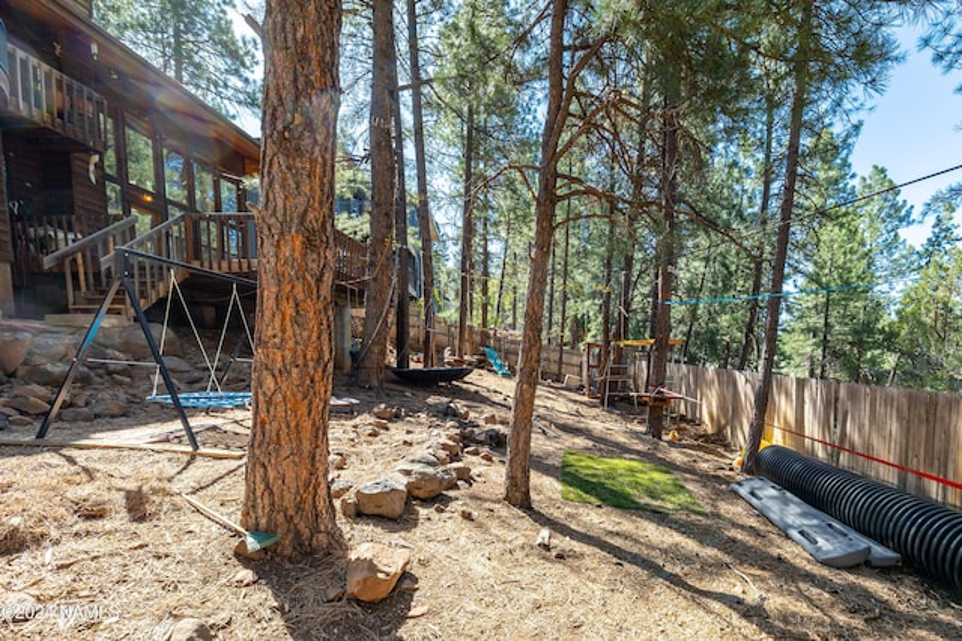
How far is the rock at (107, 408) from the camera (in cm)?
440.4
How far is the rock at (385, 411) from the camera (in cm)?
557.4
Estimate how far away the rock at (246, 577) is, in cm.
197.5
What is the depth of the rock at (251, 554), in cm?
210.5
